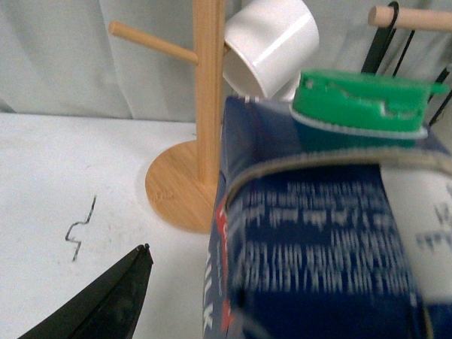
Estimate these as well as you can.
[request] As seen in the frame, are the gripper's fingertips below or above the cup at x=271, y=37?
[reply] Below
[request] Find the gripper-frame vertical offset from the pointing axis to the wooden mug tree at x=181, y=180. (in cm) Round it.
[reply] Down 8 cm
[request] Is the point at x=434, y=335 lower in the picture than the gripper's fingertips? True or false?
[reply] True
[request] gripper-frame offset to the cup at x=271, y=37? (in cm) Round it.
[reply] Right 1 cm, up 5 cm, forward 16 cm
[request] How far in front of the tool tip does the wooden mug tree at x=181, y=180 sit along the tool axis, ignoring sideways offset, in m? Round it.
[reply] 0.19 m
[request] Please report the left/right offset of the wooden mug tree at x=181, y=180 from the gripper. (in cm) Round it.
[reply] Left 7 cm
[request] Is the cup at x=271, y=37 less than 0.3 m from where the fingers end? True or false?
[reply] True
